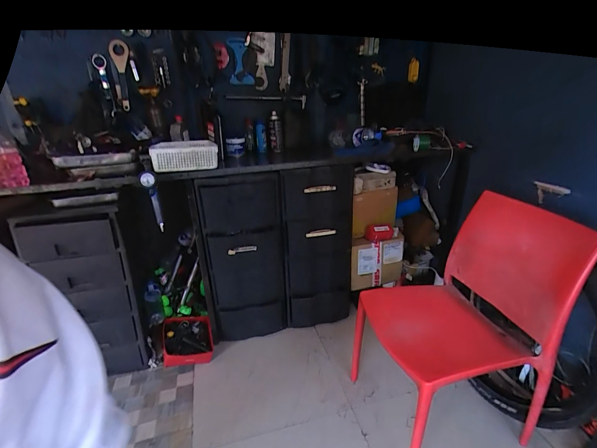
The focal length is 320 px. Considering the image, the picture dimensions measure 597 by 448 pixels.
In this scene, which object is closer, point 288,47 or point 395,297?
point 395,297

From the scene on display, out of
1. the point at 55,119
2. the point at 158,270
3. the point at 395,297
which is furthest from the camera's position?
the point at 158,270

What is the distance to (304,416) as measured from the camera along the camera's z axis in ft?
3.983

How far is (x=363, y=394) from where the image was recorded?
128.4cm

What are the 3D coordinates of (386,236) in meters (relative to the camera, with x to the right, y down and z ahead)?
(0.415, 0.057, 1.528)

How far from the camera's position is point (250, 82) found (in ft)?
4.869

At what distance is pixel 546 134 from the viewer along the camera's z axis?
1.074 meters

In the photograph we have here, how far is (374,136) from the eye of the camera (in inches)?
54.26

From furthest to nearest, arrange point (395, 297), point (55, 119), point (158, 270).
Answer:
point (158, 270), point (55, 119), point (395, 297)

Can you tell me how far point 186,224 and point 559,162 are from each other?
1.567 meters

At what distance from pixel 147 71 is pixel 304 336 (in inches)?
54.08

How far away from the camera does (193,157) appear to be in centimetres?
119.9

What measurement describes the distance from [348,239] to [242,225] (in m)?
0.473

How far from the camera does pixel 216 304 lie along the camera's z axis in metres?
1.433

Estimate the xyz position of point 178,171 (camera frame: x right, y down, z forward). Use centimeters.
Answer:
(-43.8, -19.1, 117.6)

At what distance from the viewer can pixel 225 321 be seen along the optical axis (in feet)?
4.880

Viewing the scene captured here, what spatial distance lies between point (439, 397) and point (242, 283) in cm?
92.3

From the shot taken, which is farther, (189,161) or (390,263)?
(390,263)

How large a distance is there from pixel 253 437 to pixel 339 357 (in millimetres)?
523

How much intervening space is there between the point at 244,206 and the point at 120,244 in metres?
0.495

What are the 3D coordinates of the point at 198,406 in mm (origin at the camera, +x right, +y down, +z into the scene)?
(-396, 721, 1277)

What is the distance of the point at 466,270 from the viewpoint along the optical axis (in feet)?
3.766
